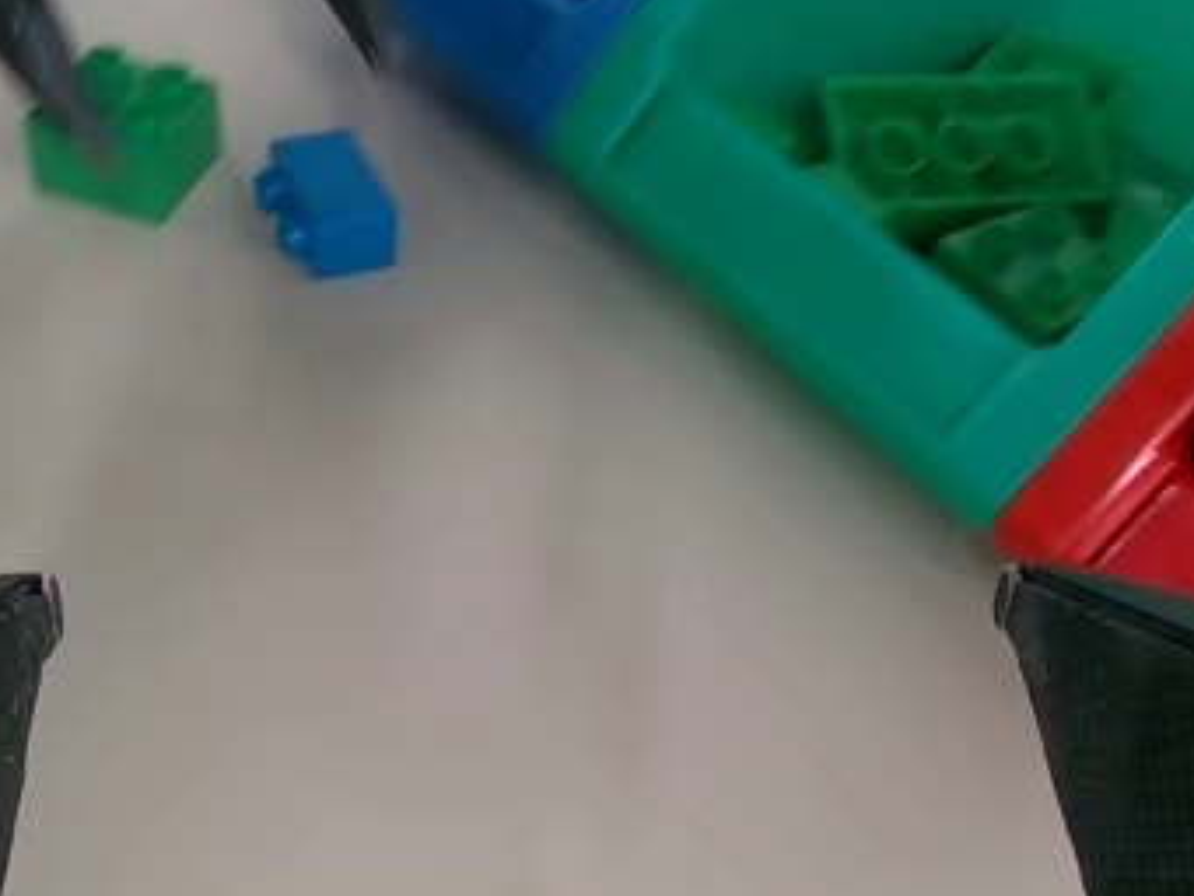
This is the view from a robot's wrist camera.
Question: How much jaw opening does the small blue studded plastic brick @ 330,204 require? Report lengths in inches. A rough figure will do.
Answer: 1

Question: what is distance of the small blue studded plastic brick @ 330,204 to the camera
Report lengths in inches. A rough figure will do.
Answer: 11

